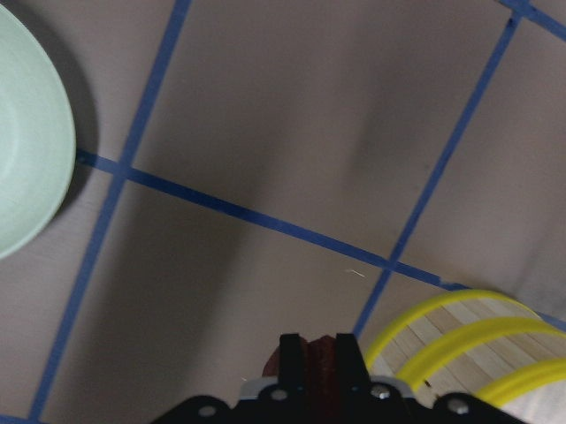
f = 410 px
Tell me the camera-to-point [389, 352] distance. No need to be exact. Point [389, 352] sits about 0.36 metres away.
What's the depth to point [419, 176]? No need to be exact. Close to 0.35 metres.
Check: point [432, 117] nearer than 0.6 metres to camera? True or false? true
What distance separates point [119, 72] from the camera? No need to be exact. Roughly 0.29 metres.
